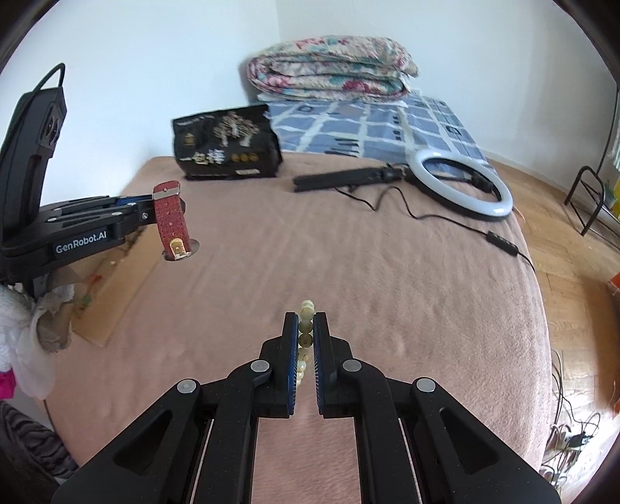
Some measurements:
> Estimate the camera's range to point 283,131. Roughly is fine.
64 cm
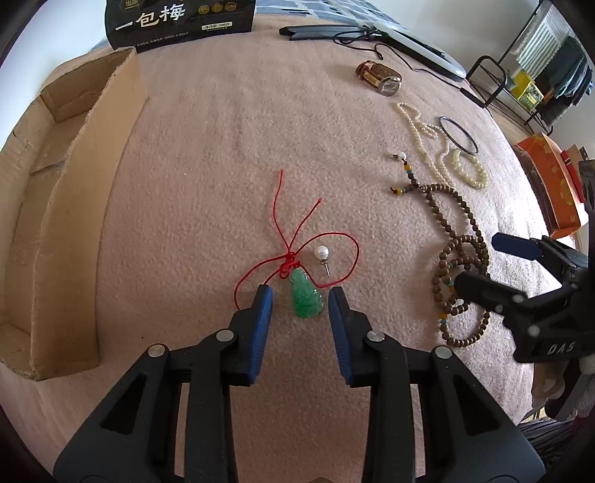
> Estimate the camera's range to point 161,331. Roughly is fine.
11 cm
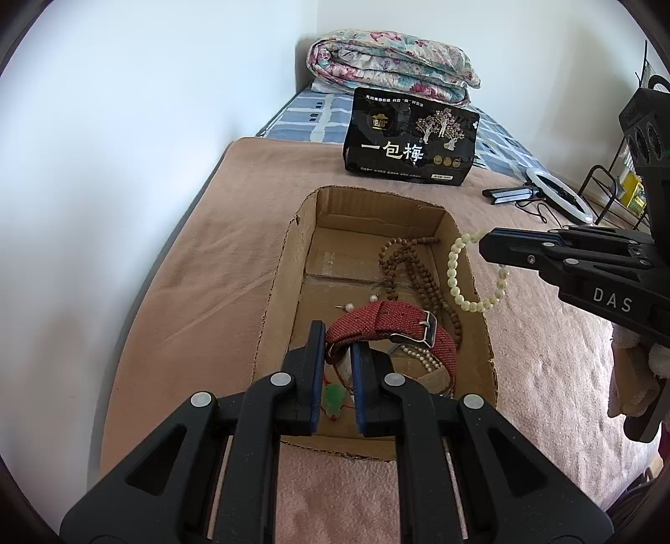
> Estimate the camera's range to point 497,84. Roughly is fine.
108 cm
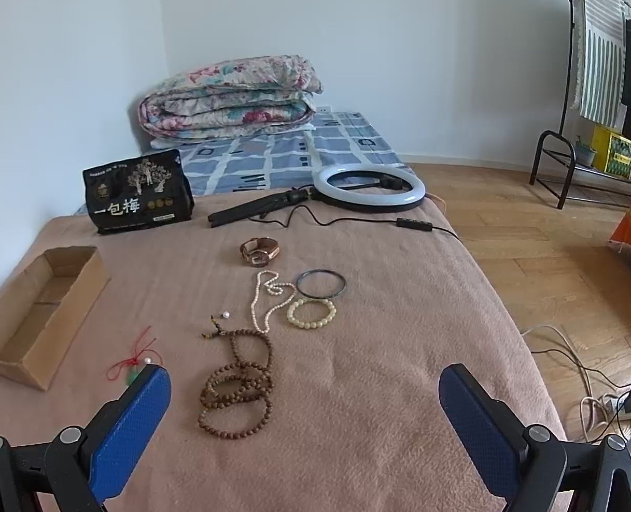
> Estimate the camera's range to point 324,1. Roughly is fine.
124 cm
